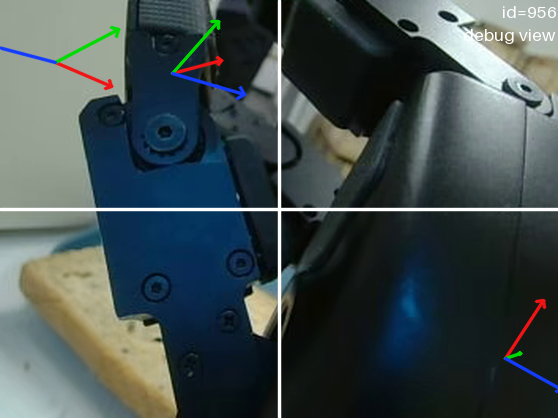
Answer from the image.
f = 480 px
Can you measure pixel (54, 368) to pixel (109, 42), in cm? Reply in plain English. That's roughly 17.3 cm.
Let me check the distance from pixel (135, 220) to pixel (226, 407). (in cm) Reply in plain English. Around 3.3 cm.
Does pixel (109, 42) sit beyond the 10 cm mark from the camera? yep
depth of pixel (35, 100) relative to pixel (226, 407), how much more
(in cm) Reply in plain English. 17.7 cm farther.
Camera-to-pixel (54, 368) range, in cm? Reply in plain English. Somewhere near 21.4 cm.
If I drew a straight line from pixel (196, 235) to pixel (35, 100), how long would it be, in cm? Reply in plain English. They're about 22.1 cm apart.
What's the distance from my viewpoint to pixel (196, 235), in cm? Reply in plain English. I'd say 7.7 cm.
